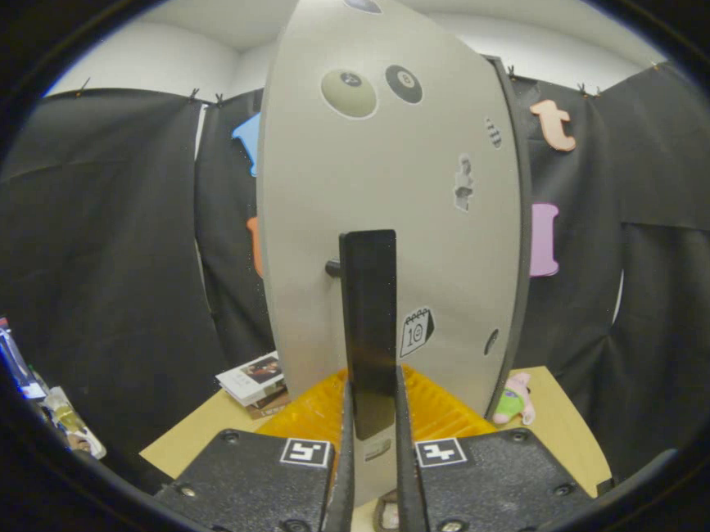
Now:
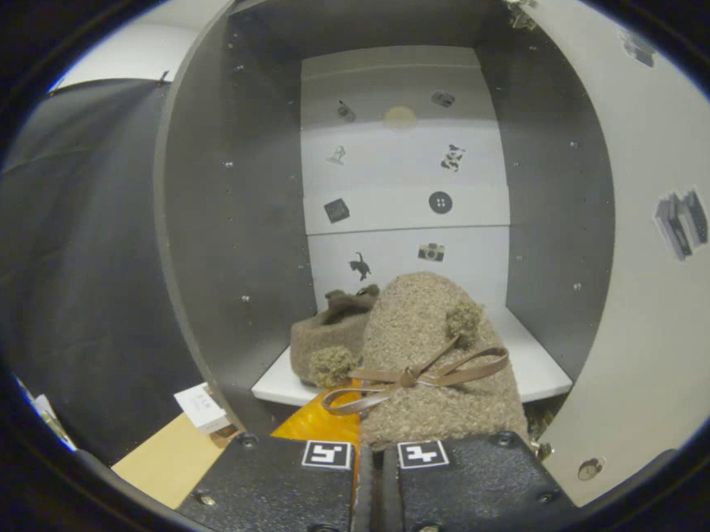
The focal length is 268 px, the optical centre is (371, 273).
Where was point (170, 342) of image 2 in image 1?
[200, 335]
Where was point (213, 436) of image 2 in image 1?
[248, 409]
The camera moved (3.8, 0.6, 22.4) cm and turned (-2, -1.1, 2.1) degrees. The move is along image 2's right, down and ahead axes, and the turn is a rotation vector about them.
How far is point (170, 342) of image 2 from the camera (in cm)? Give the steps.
Same point in image 1: (200, 335)
Lens distortion: too large to triangulate
Depth ≈ 76.0 cm
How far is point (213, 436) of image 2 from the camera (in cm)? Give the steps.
Same point in image 1: (248, 409)
Lens distortion: too large to triangulate
Depth ≈ 41.3 cm
